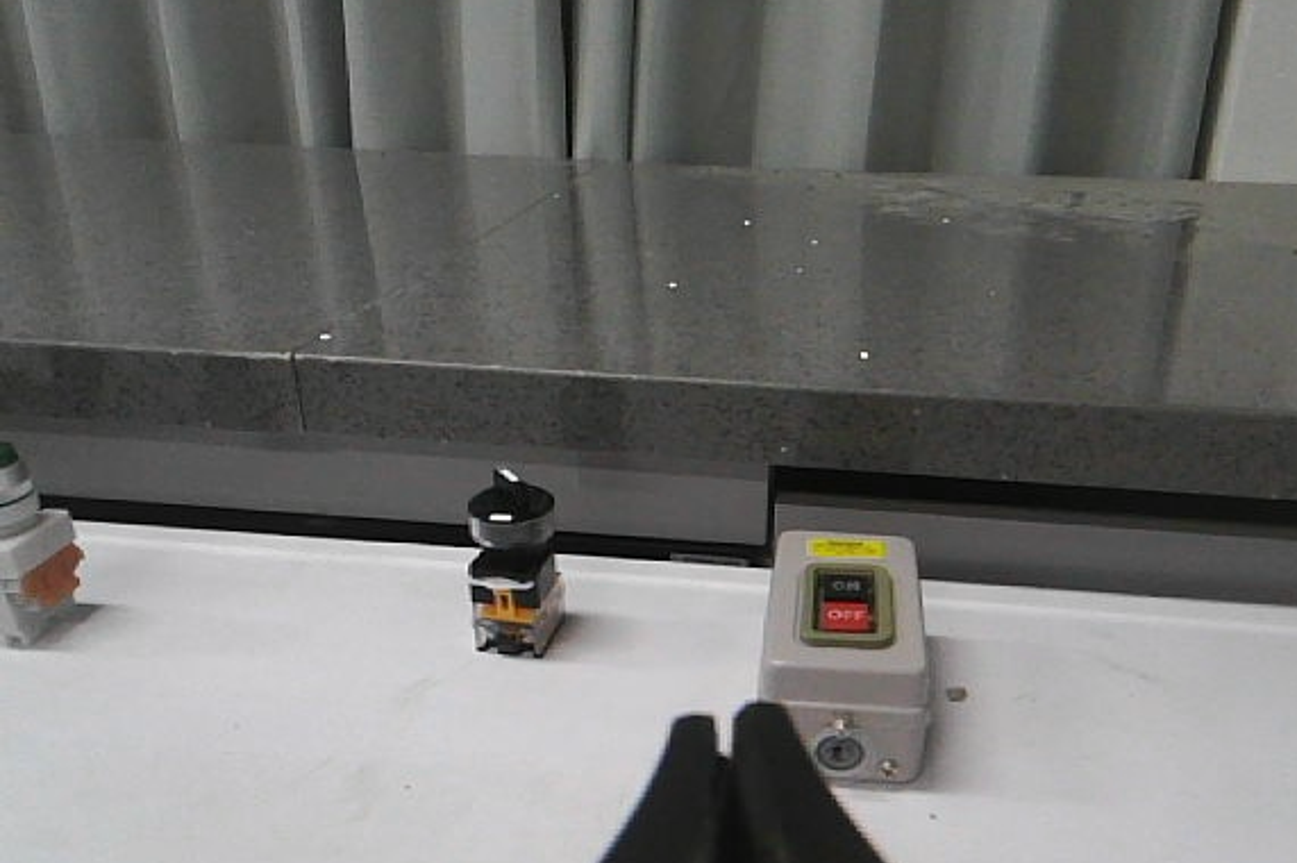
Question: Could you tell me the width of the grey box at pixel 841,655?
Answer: 2.3 inches.

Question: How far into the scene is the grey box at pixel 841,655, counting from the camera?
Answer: 15.1 inches.

